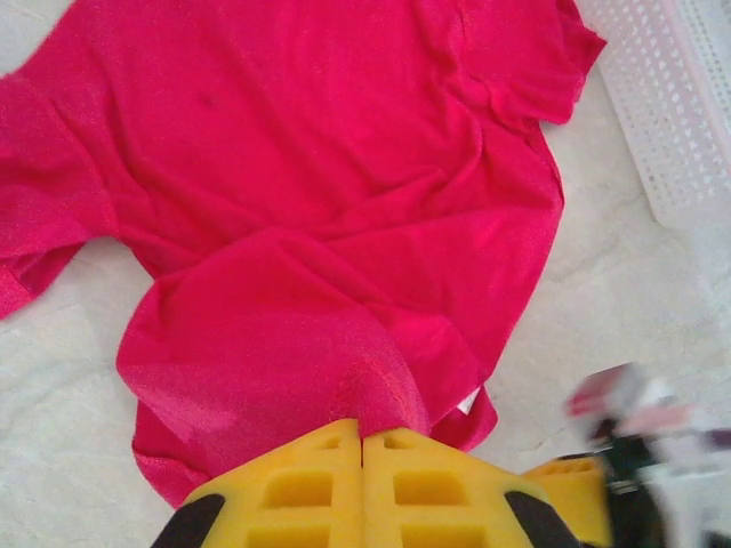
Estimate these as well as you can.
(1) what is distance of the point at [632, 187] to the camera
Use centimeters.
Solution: 43.7 centimeters
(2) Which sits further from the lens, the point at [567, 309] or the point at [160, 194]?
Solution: the point at [567, 309]
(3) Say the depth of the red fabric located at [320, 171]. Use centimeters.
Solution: 34.1 centimeters
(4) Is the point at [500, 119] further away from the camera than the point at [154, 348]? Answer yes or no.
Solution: yes
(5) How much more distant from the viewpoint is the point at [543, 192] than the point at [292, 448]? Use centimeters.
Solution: 29.9 centimeters
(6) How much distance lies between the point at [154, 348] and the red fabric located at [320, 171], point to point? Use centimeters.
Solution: 17.4 centimeters
